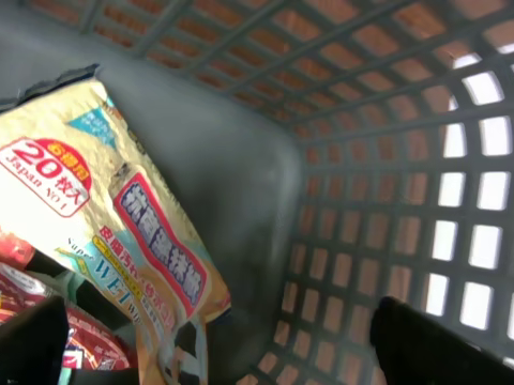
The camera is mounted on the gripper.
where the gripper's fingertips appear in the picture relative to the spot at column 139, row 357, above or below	above
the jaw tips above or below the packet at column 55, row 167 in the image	below
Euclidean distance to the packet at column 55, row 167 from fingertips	4.0 inches
